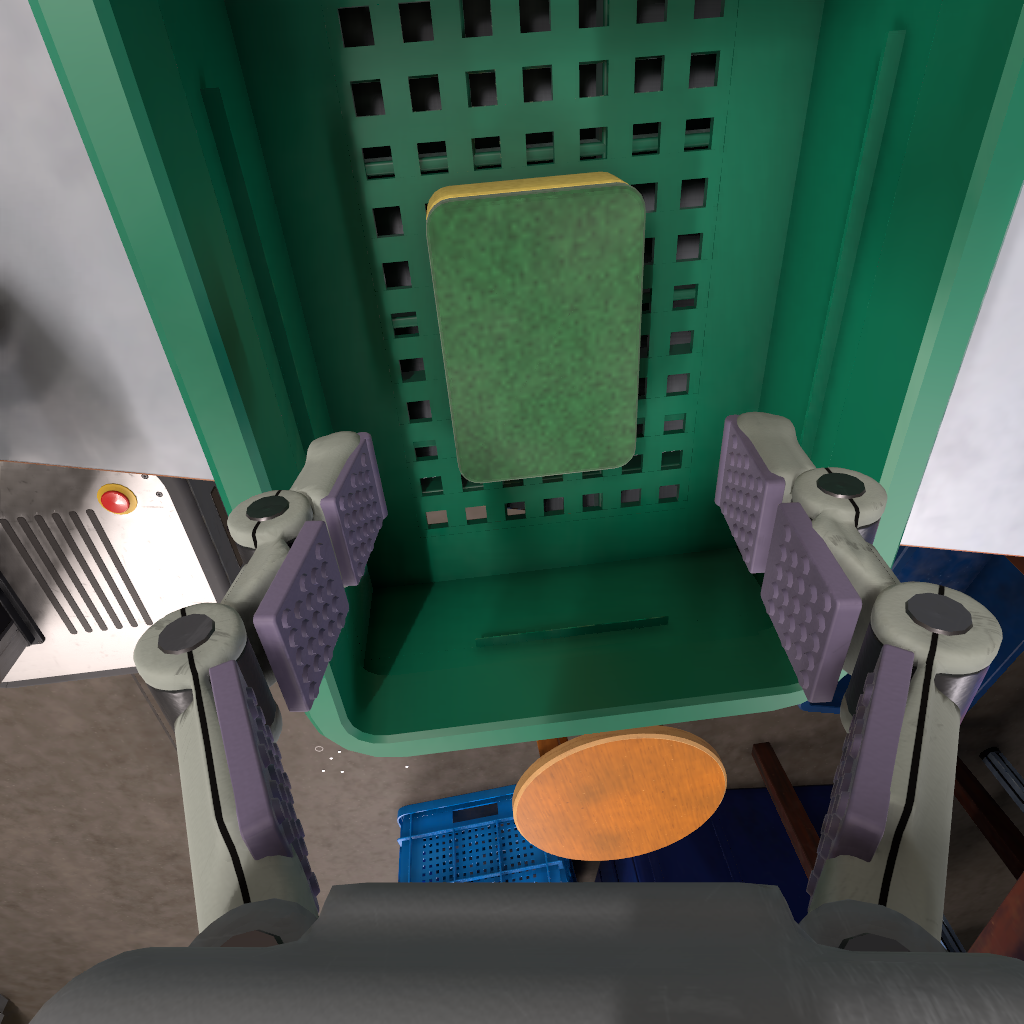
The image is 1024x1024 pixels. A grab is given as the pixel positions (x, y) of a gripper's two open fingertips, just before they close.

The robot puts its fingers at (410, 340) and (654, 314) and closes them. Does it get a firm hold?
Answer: Yes

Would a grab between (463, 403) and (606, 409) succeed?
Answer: No

